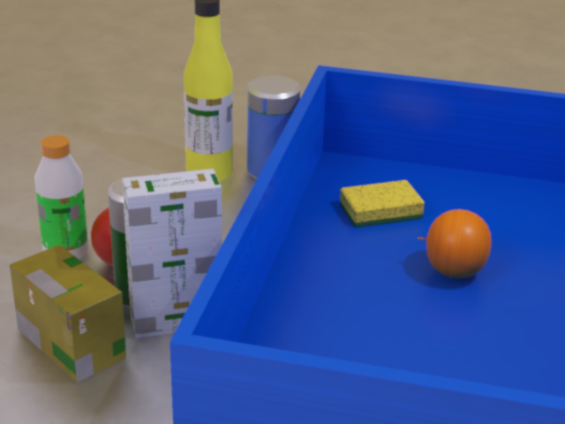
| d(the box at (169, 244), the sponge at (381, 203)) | 0.33m. |
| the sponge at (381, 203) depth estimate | 1.23m. |
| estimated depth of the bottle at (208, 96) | 1.26m. |
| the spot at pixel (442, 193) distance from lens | 1.30m. |
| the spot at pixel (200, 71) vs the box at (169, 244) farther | The spot at pixel (200, 71). |
